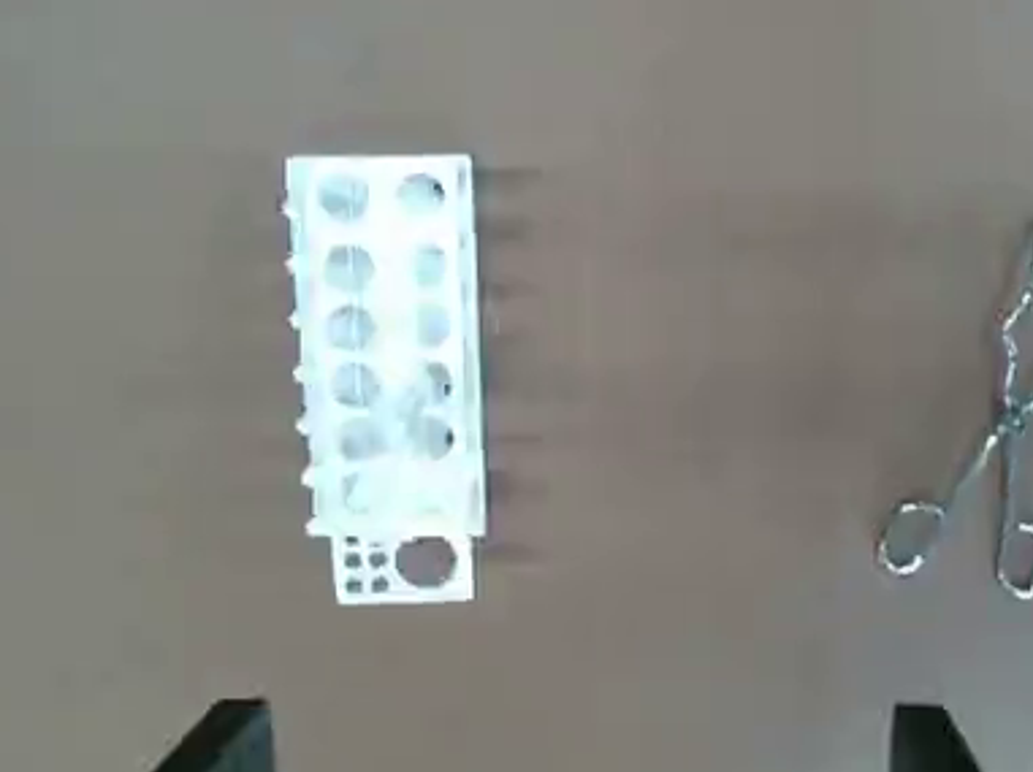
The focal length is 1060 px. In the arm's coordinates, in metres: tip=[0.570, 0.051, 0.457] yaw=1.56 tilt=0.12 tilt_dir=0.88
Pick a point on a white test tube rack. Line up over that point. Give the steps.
White test tube rack: pixel (383, 375)
Spot straight below the gripper: (570, 307)
Error right in the picture ≈ -0.091 m
Error up in the picture ≈ -0.019 m
Picture right, in the arm's axes = (cos(yaw), sin(yaw)) = (cos(1.56), sin(1.56)) = (0.011, 1.000)
Picture up, in the arm's axes = (-sin(yaw), cos(yaw)) = (-1.000, 0.011)
Move = error right × picture right + error up × picture up = -0.091 × (0.011, 1.000) + (-0.019) × (-1.000, 0.011) = (0.018, -0.091) m
Target = tip + move = (0.570, 0.051) + (0.018, -0.091) = (0.588, -0.040) m
Length of the move = √(0.018² + (-0.091)²) = 0.093 m
Lined up before moving (within 0.02 m)? 0.093 ≥ 0.02, so no
